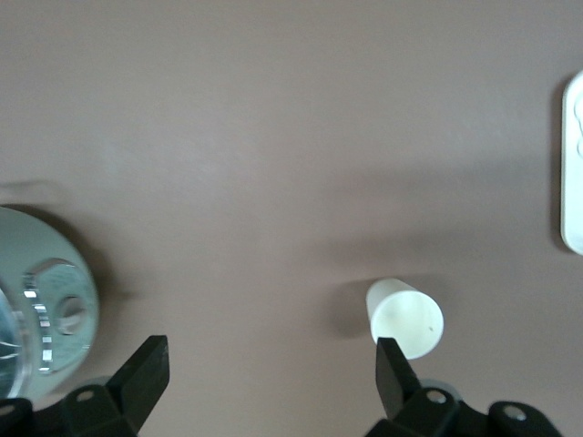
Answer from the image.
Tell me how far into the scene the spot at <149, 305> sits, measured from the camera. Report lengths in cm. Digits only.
46.7
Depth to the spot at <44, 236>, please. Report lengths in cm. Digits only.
40.7
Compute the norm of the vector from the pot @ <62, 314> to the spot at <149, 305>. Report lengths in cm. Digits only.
11.1
